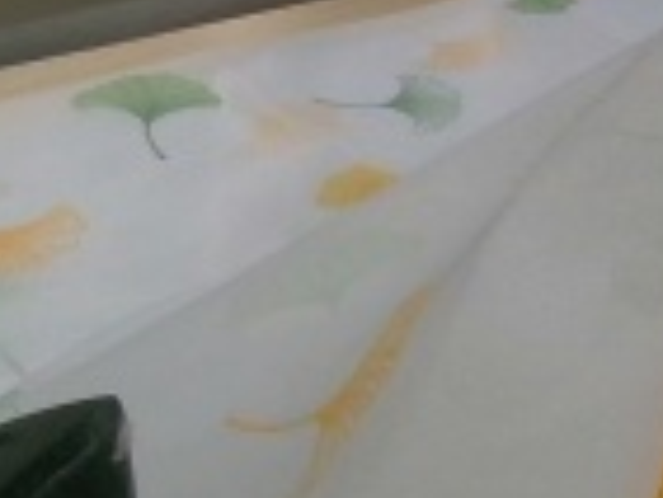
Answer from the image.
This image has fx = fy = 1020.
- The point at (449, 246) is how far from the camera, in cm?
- 35.2 cm.
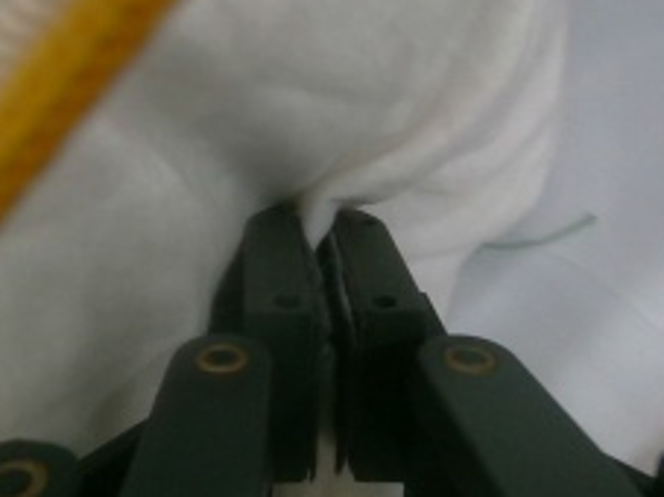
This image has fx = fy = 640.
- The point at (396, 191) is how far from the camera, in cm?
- 11.6 cm.
